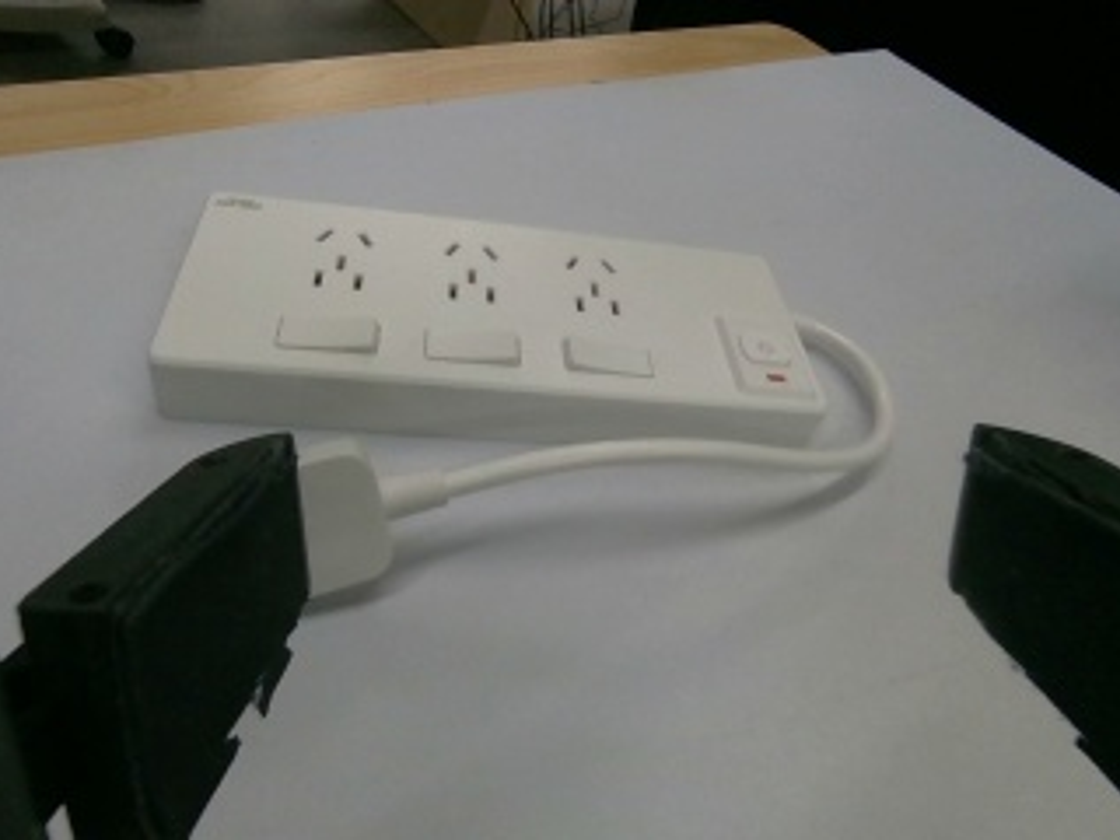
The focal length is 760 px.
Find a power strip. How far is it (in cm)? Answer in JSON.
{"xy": [362, 320], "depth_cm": 23.4}
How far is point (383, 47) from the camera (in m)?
1.87
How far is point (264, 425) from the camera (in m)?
0.23
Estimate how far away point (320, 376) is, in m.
0.22
